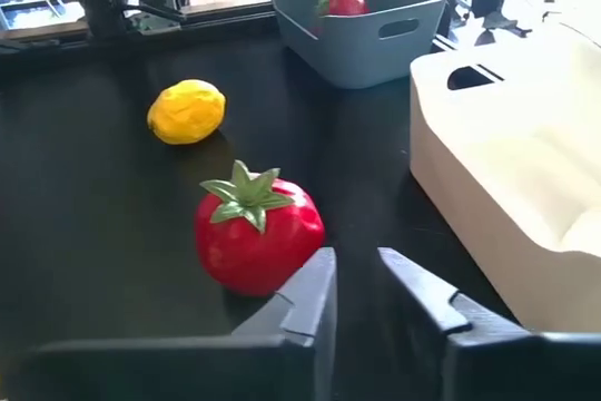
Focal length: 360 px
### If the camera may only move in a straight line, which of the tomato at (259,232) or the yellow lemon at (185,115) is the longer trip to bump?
the yellow lemon

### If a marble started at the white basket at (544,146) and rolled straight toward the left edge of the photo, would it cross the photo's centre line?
yes

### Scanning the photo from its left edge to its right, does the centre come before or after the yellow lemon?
after

